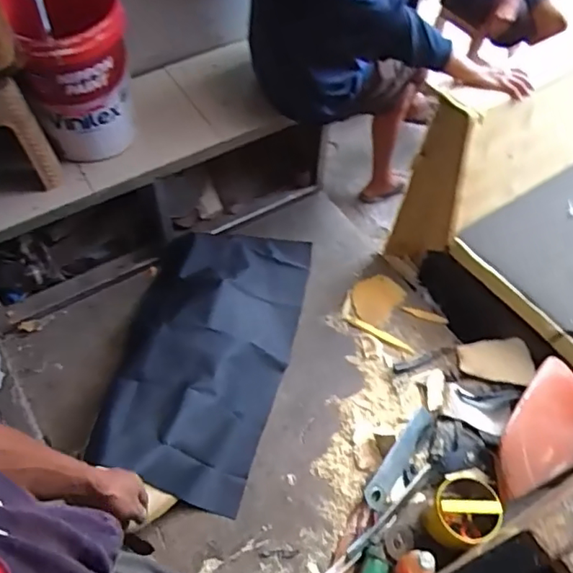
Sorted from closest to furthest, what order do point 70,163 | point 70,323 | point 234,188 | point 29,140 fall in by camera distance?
point 29,140
point 70,163
point 70,323
point 234,188

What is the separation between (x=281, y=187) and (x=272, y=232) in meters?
0.160

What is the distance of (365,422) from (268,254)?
2.049ft

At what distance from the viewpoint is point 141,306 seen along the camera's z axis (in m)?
1.603

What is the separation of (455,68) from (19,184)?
115.0cm

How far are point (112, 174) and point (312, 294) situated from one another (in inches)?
27.02

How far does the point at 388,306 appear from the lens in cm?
178.7

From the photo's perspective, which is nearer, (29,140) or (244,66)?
(29,140)

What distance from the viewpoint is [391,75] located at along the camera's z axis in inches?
67.28

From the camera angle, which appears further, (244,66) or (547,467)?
(244,66)

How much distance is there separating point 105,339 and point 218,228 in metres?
0.508

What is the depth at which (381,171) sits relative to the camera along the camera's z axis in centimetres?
213.4

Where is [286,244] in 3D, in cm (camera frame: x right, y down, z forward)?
(-0.1, -13.8, 184.9)

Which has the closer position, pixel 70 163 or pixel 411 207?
pixel 70 163

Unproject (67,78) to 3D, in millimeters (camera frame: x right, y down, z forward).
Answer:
(-485, -457, 1231)

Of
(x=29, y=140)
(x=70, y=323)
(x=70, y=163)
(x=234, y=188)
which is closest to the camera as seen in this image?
(x=29, y=140)

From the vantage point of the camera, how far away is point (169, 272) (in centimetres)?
167.1

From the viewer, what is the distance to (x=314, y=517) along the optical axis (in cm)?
137.7

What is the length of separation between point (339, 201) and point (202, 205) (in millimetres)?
627

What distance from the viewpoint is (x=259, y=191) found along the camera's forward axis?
6.140ft

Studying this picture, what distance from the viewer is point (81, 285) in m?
1.683

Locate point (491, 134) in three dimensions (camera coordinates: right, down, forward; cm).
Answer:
(57.0, -42.0, 157.2)

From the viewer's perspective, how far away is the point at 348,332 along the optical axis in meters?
1.684
